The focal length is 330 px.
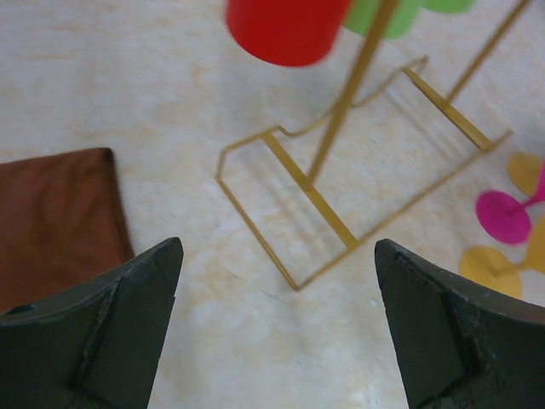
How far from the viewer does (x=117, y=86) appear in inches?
15.77

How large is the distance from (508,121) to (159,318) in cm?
56.5

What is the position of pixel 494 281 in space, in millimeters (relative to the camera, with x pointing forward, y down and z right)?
(366, 85, 242)

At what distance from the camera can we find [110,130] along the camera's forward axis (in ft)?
1.218

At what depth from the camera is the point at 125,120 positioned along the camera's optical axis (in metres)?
0.381

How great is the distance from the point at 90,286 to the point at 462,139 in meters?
0.495

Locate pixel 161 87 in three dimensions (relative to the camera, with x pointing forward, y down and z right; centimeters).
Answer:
(41.1, -14.6, -14.3)

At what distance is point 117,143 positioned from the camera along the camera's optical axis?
36.6 cm

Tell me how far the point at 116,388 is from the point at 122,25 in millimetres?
492

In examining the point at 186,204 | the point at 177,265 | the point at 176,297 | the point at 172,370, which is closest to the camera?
the point at 177,265

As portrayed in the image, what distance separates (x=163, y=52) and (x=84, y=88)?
111 mm

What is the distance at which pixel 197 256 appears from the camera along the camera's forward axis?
325mm

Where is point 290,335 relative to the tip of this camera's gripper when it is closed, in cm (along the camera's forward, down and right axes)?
(15.8, 10.1, 1.2)

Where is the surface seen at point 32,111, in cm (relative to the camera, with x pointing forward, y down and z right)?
(36.6, -10.4, -27.1)

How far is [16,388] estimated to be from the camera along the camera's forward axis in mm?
60

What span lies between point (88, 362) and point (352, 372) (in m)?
0.276

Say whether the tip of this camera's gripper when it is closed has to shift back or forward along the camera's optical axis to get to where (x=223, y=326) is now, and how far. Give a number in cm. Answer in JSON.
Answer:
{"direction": "forward", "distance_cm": 15.1}

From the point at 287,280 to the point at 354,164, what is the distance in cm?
17.0

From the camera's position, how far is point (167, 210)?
13.41 inches

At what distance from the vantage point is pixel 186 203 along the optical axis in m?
0.348

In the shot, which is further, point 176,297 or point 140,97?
point 140,97

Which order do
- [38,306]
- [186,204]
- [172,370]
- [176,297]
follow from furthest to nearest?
1. [186,204]
2. [176,297]
3. [172,370]
4. [38,306]

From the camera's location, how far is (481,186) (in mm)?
427

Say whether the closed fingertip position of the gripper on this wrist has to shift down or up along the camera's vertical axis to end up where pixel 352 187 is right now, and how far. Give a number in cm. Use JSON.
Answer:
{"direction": "up", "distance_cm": 3.9}

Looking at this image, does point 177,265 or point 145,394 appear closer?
point 145,394

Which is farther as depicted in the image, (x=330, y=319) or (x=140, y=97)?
(x=140, y=97)

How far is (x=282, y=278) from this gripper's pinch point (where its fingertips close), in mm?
188
